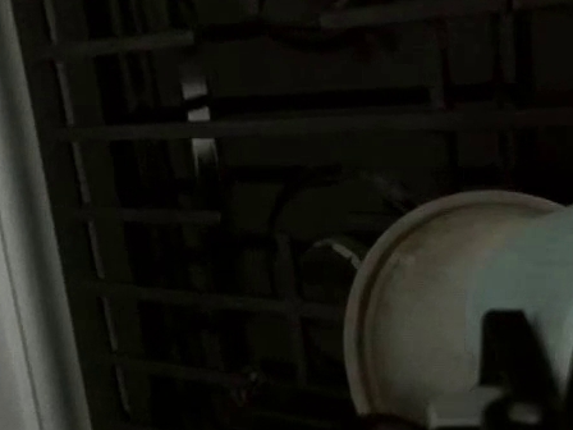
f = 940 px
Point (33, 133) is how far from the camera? about 73.9 centimetres
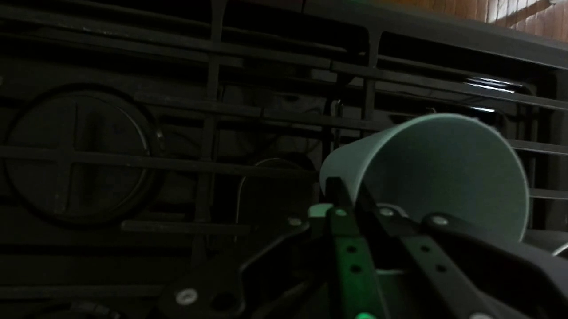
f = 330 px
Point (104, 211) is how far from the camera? about 28.8 centimetres
